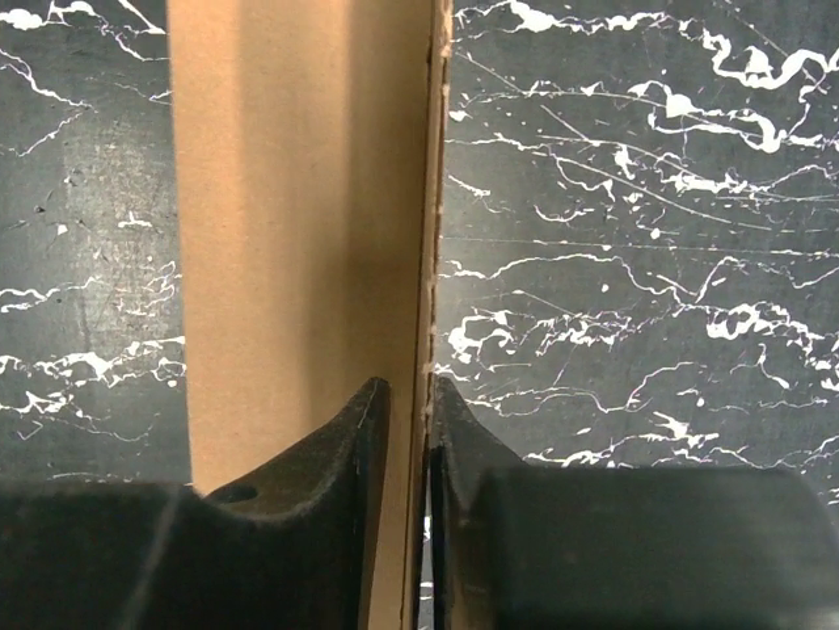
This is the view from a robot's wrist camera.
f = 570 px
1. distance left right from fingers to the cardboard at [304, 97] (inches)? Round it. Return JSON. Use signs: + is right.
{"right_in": -1}
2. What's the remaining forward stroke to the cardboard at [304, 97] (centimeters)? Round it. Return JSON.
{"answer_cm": 5}
